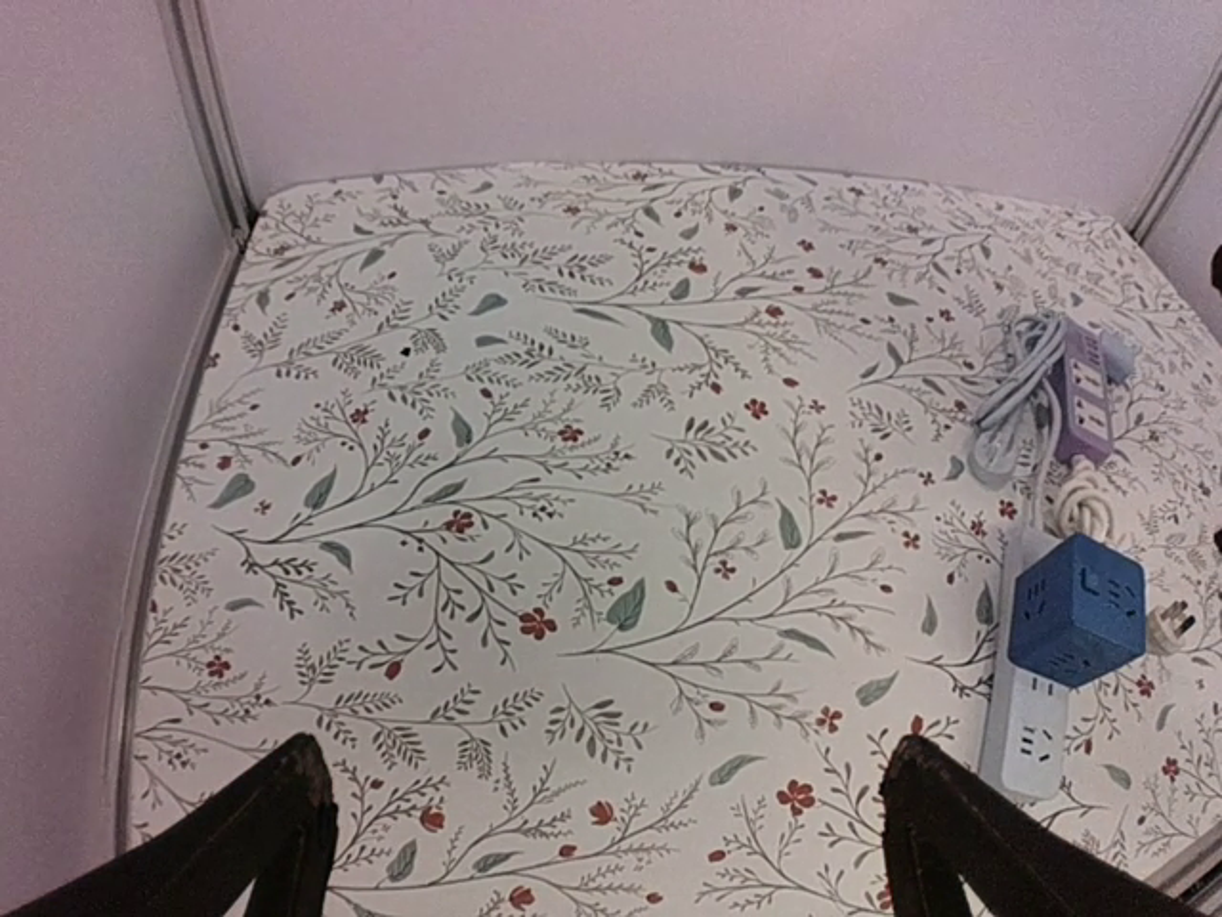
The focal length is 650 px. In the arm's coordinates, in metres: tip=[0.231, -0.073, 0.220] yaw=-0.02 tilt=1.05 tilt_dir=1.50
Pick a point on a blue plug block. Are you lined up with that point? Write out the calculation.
Blue plug block: at (1079, 600)
Going straight down, the gripper lands at: (566, 829)
Offset right in the picture ≈ 0.252 m
Offset up in the picture ≈ 0.080 m
Picture right, in the arm's axes = (cos(yaw), sin(yaw)) = (cos(-0.02), sin(-0.02)) = (1.000, -0.020)
Picture up, in the arm's axes = (-sin(yaw), cos(yaw)) = (0.020, 1.000)
Move = offset right · picture right + offset up · picture up = 0.252 · (1.000, -0.020) + 0.080 · (0.020, 1.000) = (0.254, 0.075) m
Target = tip + move = (0.231, -0.073) + (0.254, 0.075) = (0.485, 0.002) m
Distance to move = √(0.254² + 0.075²) = 0.265 m
Lined up (within 0.02 m)? 0.265 ≥ 0.02, so no
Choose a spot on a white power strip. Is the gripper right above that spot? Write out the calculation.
White power strip: at (1028, 707)
Going straight down, the gripper lands at: (566, 829)
Offset right in the picture ≈ 0.250 m
Offset up in the picture ≈ 0.040 m
Picture right, in the arm's axes = (cos(yaw), sin(yaw)) = (cos(-0.02), sin(-0.02)) = (1.000, -0.020)
Picture up, in the arm's axes = (-sin(yaw), cos(yaw)) = (0.020, 1.000)
Move = offset right · picture right + offset up · picture up = 0.250 · (1.000, -0.020) + 0.040 · (0.020, 1.000) = (0.251, 0.035) m
Target = tip + move = (0.231, -0.073) + (0.251, 0.035) = (0.482, -0.038) m
Distance to move = √(0.251² + 0.035²) = 0.253 m
Lined up (within 0.02 m)? 0.253 ≥ 0.02, so no
